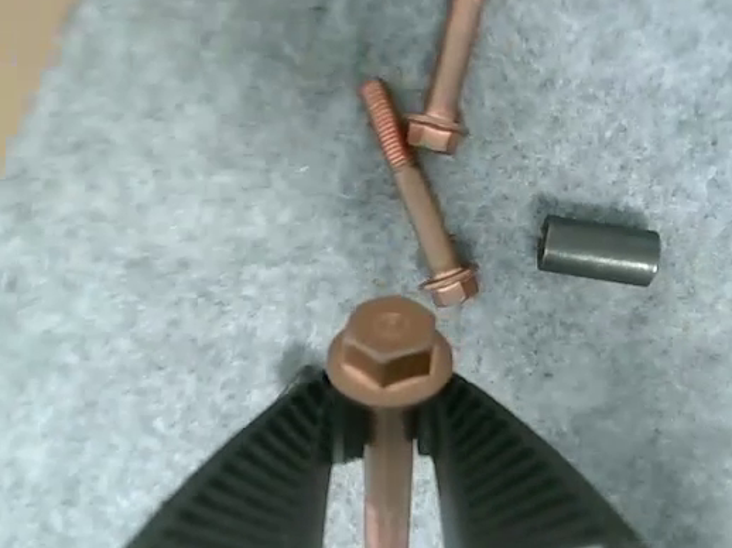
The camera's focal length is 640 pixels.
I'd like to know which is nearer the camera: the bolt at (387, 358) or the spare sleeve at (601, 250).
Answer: the bolt
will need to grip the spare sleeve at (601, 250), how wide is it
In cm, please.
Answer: 1.6 centimetres
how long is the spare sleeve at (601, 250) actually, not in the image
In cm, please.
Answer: 3.3 centimetres
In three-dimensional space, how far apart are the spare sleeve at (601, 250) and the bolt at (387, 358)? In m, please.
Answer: 0.091 metres
